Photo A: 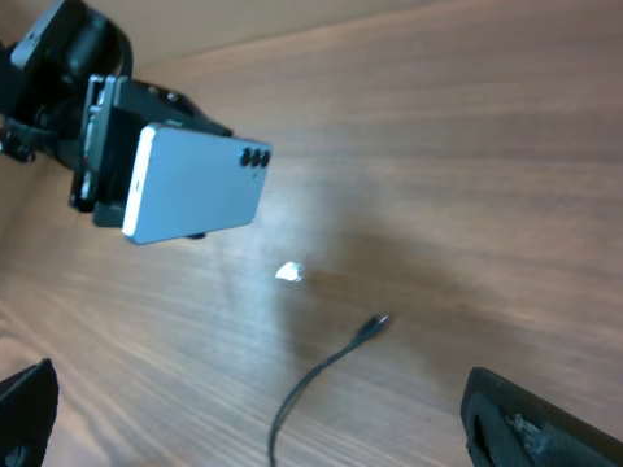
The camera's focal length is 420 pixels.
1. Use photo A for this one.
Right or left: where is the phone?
left
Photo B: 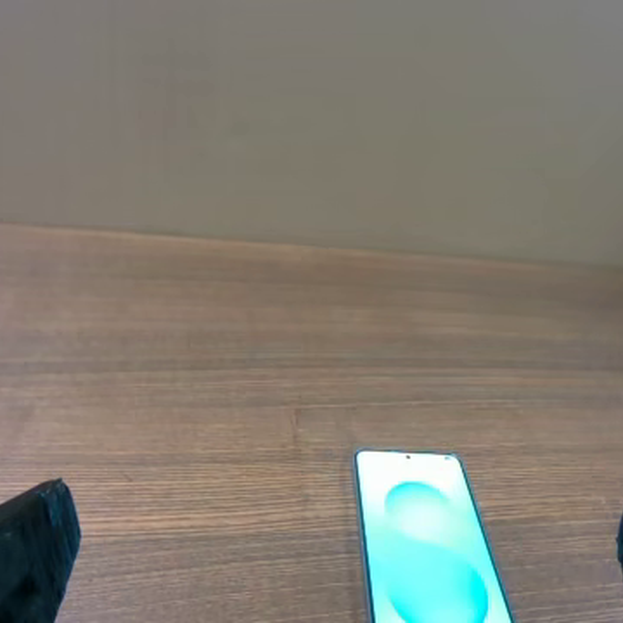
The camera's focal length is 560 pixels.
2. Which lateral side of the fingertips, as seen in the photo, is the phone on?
right
